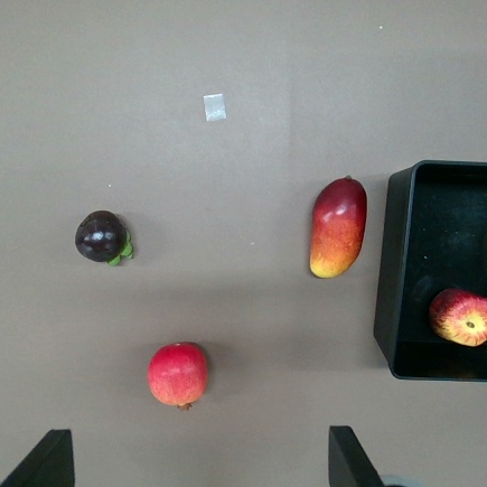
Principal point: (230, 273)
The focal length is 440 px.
### camera frame (x right, y down, z forward): where is the apple relative to the fingertip point, in centimeters?
(28.4, -1.1, 34.4)

